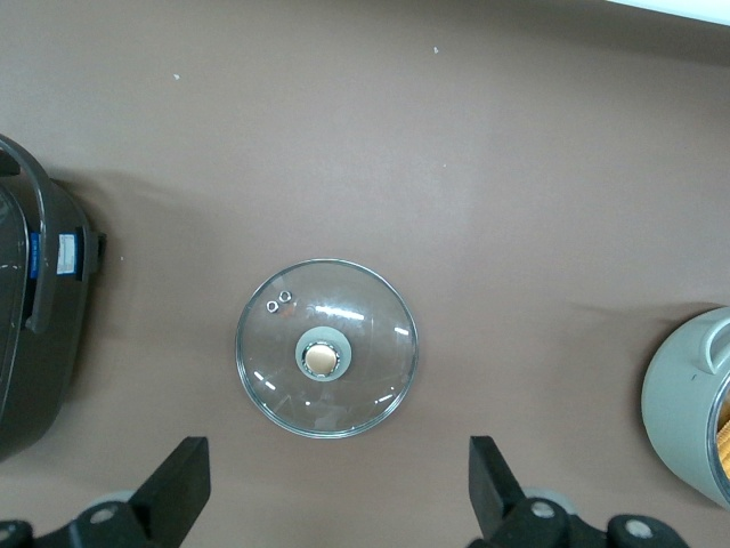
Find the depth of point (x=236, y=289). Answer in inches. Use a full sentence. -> The depth of point (x=236, y=289) is 23.1 inches.
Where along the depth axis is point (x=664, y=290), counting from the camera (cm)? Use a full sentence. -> Point (x=664, y=290) is at a depth of 58.4 centimetres.
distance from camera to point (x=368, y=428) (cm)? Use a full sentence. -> The distance from the camera to point (x=368, y=428) is 58.9 centimetres.
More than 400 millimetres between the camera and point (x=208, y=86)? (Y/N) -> Y
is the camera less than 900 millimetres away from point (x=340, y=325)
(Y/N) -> Y
